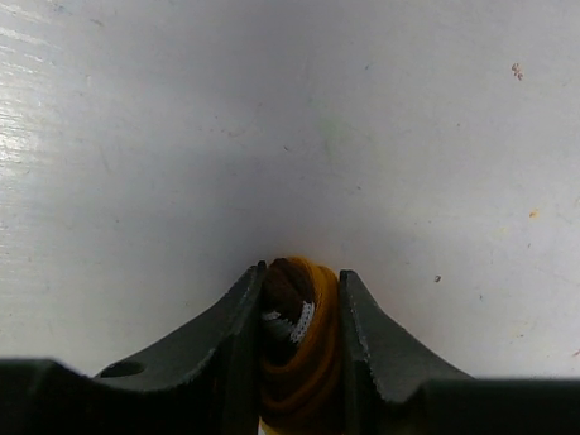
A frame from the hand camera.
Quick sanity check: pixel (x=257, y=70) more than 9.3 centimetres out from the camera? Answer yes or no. Yes
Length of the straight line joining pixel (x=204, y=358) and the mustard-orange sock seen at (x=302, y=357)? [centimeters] They're about 5.0 centimetres apart.
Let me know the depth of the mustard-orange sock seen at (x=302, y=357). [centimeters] About 12.5 centimetres.
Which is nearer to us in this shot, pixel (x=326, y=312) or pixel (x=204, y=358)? Pixel (x=204, y=358) is in front.
